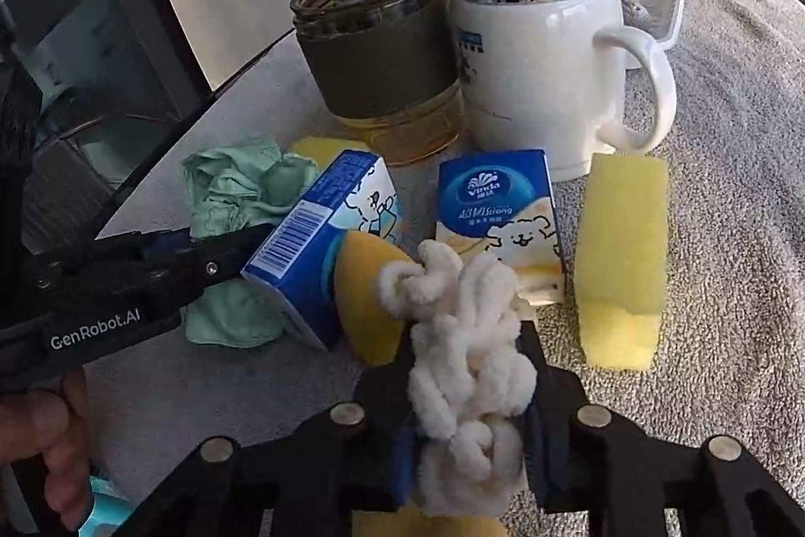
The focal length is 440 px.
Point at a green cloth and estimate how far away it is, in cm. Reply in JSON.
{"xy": [242, 186], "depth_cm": 18.1}
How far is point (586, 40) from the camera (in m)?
0.173
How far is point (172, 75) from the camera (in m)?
1.070
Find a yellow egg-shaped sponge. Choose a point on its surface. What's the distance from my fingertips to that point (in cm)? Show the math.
Where the fingertips would meet: at (471, 342), depth ~ 12.9 cm
Yellow egg-shaped sponge: at (372, 330), depth ~ 15.1 cm
Forward = object depth - fingertip depth = 15.1 - 12.9 = 2.2 cm
Right of the fingertips ~ -3.5 cm
Down from the fingertips ~ 0.2 cm
Distance = sqrt(forward**2 + right**2 + down**2) = sqrt(2.2**2 + (-3.5)**2 + 0.2**2) = 4.1 cm
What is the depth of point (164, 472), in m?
0.144
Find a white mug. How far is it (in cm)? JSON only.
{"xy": [539, 69], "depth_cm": 18.1}
